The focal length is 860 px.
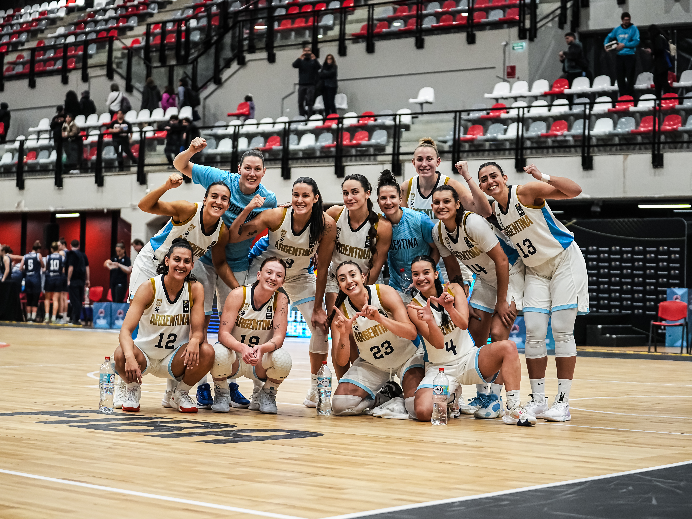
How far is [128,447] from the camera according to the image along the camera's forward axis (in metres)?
4.52

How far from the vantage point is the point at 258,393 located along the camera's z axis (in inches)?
258

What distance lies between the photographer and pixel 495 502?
10.8 feet

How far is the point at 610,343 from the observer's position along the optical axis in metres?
15.1

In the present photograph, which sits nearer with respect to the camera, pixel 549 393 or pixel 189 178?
pixel 549 393

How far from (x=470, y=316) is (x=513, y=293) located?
37cm

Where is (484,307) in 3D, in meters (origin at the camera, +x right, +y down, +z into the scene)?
(1.06, 0.36, 6.61)

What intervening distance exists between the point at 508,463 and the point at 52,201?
19.1 metres

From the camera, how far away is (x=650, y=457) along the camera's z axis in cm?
450

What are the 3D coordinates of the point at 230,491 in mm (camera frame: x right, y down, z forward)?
(-462, 928, 3443)

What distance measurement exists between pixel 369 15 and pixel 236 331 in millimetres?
15470

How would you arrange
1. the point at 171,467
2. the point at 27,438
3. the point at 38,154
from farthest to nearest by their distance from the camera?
the point at 38,154, the point at 27,438, the point at 171,467

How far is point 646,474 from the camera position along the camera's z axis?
12.9 ft

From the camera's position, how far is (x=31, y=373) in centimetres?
912

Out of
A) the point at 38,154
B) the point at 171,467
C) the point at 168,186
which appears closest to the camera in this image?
the point at 171,467

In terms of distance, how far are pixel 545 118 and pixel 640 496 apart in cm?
1280

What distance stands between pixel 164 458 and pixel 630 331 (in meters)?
12.9

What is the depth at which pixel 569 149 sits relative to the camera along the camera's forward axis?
1521cm

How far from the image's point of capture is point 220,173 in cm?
670

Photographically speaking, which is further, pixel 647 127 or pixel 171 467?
pixel 647 127

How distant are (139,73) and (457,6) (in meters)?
9.07

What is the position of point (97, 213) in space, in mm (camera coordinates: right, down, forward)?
(-6520, -1217, 22569)

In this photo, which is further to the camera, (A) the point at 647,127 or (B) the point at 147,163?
(B) the point at 147,163
